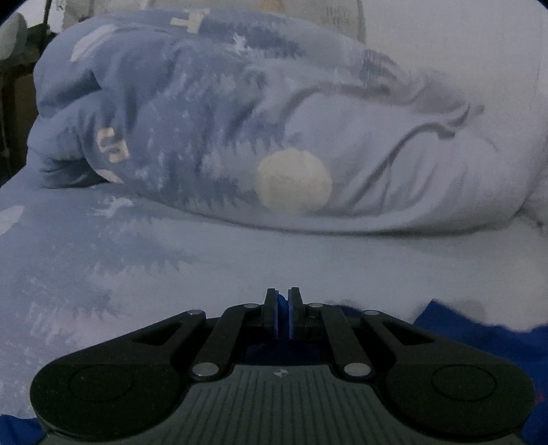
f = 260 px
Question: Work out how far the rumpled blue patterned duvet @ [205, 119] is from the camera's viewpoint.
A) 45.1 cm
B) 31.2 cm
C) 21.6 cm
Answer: C)

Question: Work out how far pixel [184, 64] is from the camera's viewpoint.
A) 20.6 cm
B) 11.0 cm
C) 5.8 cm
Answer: A)

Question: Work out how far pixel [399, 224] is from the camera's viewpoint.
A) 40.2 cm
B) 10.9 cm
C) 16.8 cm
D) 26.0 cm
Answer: D)

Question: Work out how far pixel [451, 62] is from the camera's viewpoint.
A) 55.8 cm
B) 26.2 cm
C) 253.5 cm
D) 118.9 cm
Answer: A)

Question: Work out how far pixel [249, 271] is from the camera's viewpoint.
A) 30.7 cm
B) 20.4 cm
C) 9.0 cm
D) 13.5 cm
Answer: B)

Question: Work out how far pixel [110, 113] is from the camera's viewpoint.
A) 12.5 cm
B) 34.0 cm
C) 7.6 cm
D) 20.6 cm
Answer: D)

